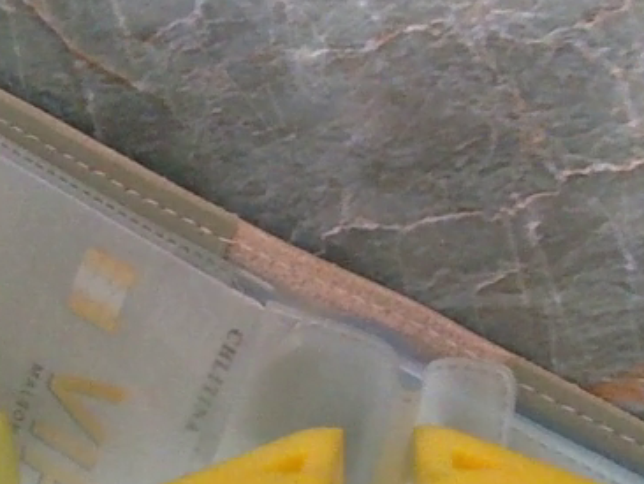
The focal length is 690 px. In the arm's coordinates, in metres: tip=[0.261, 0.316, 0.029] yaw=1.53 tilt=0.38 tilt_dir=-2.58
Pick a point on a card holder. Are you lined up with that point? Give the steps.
Card holder: pixel (64, 291)
Going straight down, the gripper lands at: (382, 445)
Offset right in the image ≈ -0.051 m
Offset up in the image ≈ 0.019 m
Image right, in the arm's axes = (cos(yaw), sin(yaw)) = (cos(1.53), sin(1.53)) = (0.041, 0.999)
Image up, in the arm's axes = (-sin(yaw), cos(yaw)) = (-0.999, 0.041)
Move = offset right · image right + offset up · image up = -0.051 · (0.041, 0.999) + 0.019 · (-0.999, 0.041) = (-0.021, -0.050) m
Target = tip + move = (0.261, 0.316) + (-0.021, -0.050) = (0.240, 0.266) m
Length of the move = √((-0.021)² + (-0.050)²) = 0.054 m
Lined up (within 0.02 m)? 0.054 ≥ 0.02, so no
